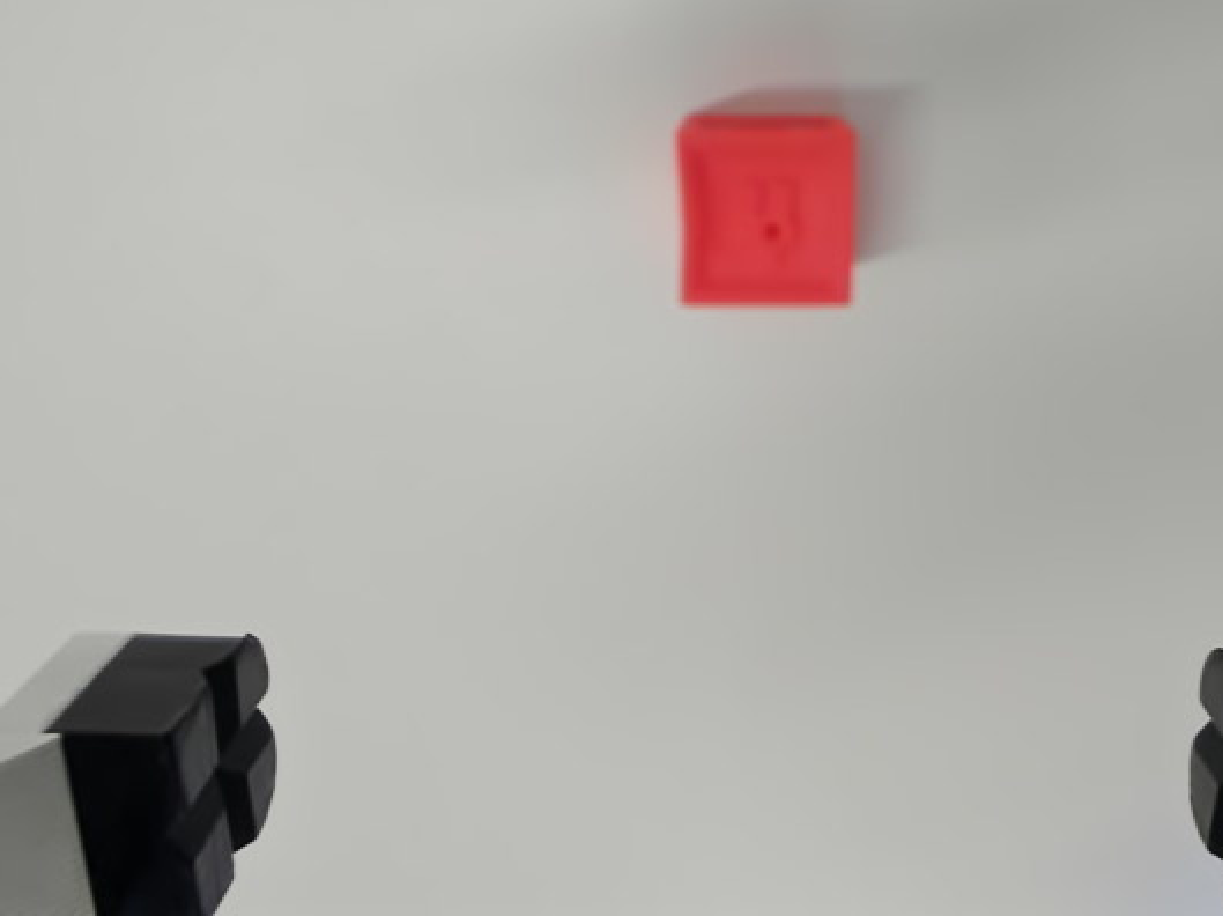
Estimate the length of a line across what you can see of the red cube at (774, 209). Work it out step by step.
Real size ≈ 5.4 cm
Edges: (680, 209), (856, 209)
Size in pixels = 856 - 680 = 176 px
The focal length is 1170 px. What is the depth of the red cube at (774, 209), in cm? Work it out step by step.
Distance = focal length × real size / size in pixels = 1170 × 5.4 / 176 = 35.9 cm
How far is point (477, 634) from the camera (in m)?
0.459
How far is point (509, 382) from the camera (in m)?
0.428
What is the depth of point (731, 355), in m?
0.424
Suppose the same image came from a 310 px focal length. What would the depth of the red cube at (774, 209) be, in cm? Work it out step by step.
Distance = focal length × real size / size in pixels = 310 × 5.4 / 176 = 9.5 cm
